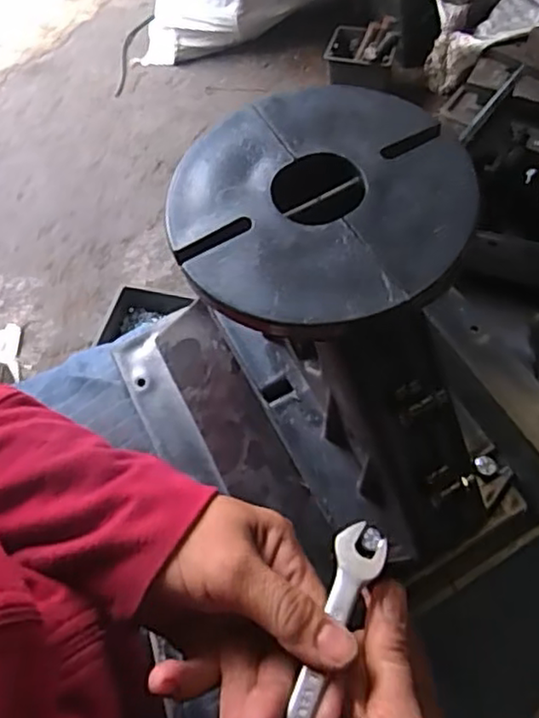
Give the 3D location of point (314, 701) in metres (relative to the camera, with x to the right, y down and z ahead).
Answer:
(0.019, 0.138, 0.299)

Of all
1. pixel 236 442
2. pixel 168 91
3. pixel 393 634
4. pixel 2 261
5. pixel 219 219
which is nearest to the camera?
pixel 219 219

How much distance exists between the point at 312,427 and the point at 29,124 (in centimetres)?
125.7

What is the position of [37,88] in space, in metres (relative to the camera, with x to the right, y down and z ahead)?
(-0.528, -0.616, 1.429)

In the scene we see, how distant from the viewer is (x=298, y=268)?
0.229 m

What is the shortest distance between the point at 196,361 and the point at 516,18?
1095 mm

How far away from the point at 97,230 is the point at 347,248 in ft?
3.360

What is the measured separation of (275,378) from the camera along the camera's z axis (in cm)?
37.2

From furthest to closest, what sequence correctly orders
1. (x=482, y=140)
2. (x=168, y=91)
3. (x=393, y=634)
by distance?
(x=168, y=91) → (x=482, y=140) → (x=393, y=634)

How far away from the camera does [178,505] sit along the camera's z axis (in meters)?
0.312

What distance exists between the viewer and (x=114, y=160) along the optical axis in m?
1.264

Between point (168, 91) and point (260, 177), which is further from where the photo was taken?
point (168, 91)

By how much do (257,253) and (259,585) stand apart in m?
0.148

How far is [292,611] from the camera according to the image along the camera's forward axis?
300 mm

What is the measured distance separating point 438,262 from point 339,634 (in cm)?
16.8

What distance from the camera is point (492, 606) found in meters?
0.373

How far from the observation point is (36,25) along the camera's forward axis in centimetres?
158.6

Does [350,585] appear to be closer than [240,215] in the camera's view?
No

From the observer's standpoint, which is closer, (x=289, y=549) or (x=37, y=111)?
(x=289, y=549)

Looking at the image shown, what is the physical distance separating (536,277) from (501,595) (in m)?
0.611

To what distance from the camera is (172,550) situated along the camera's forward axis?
30.2 cm

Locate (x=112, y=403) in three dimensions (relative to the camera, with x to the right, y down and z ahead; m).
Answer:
(-0.106, 0.027, 0.462)

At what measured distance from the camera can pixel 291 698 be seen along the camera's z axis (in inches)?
11.78
